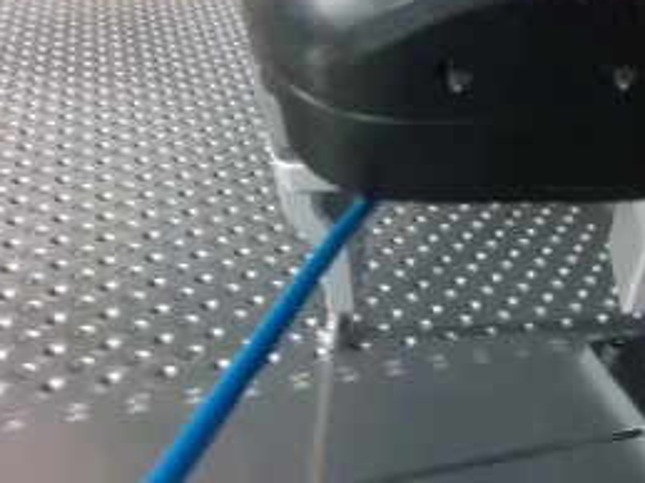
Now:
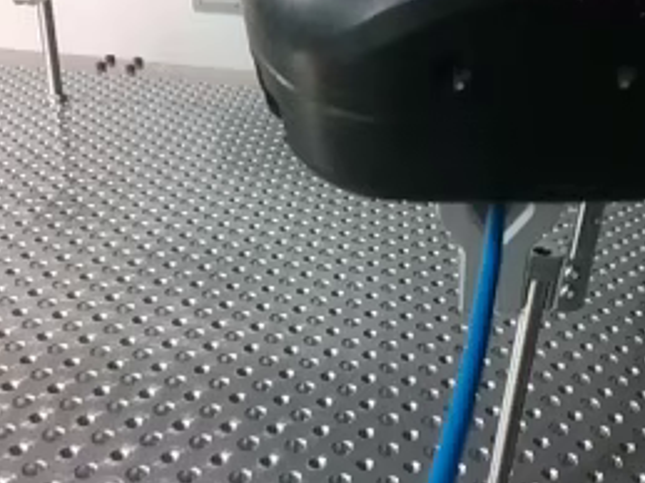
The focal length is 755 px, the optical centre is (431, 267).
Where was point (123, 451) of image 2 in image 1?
out of view
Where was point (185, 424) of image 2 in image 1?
[7, 295]
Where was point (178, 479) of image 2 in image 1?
[15, 343]
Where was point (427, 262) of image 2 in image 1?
[228, 126]
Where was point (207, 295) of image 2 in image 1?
out of view
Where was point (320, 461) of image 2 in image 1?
[162, 309]
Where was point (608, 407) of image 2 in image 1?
[423, 230]
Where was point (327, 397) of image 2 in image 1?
[155, 254]
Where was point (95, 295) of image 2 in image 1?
out of view
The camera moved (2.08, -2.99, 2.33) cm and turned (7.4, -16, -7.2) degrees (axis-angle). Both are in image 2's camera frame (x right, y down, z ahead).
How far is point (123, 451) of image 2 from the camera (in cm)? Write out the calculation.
Match in image 1: out of view, so can't triangulate
Estimated depth ≈ 31.3 cm
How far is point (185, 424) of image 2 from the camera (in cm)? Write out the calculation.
Match in image 1: (7, 295)
Lens distortion: small
Corrected for the turn = (7, 295) rotated by (-7.4, 16, 7.2) degrees = (244, 350)
Disparity in y = 350 - 424 = -74 px
Pixels from centre = 350 - 267 = 83 px
Depth = (focal length * move down - pixels from centre * move ahead) / disparity = (755 * (-2.99) - 83 * 2.33) / (-74) = (-2257.45 - 193.39) / (-74) = -2450.84 / (-74) = 33.1 cm
